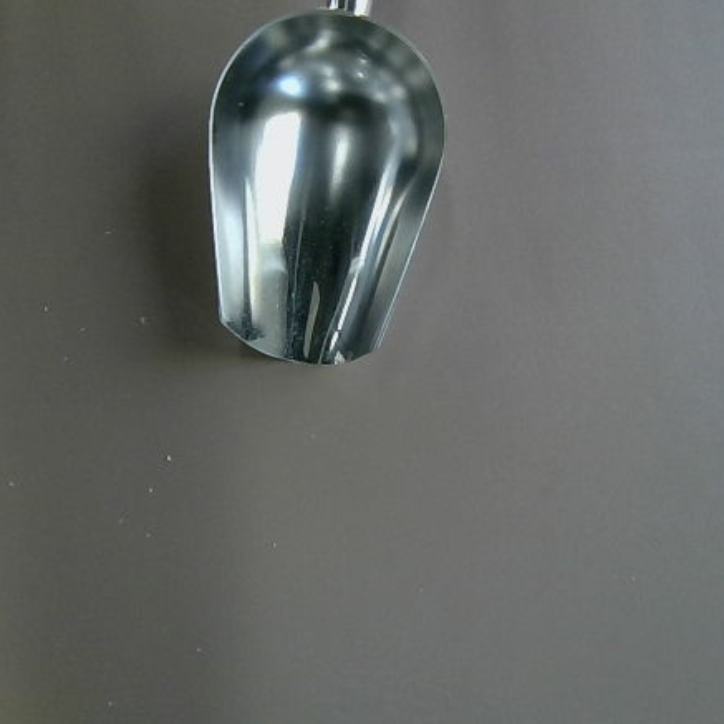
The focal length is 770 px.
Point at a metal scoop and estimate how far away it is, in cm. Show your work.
Position in the image: (322, 196)
Edges: (327, 7), (327, 363)
Apparent span = 363 − 7 = 356 px
Physical span ≈ 14.8 cm
Distance from the camera = focal length × physical span / apparent span = 770 × 14.8 / 356 = 32.0 cm
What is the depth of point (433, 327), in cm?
35.6
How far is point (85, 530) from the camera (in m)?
0.344
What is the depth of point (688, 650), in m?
0.355
